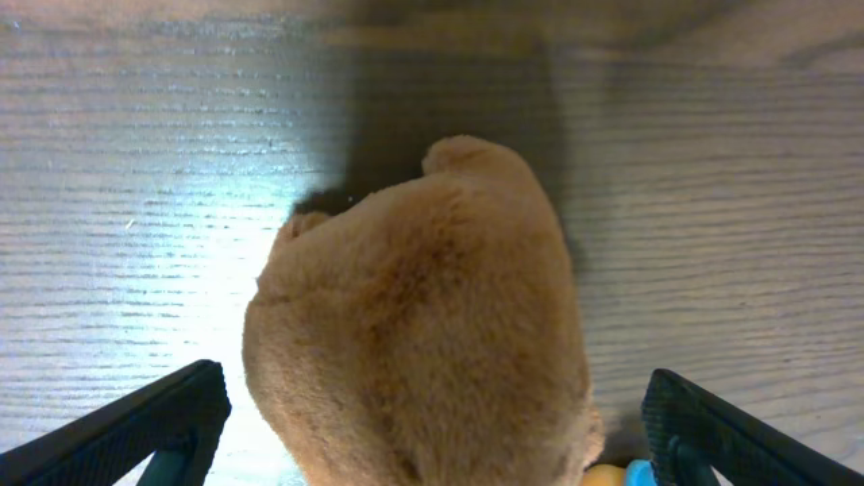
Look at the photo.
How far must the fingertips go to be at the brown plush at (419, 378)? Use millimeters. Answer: approx. 15 millimeters
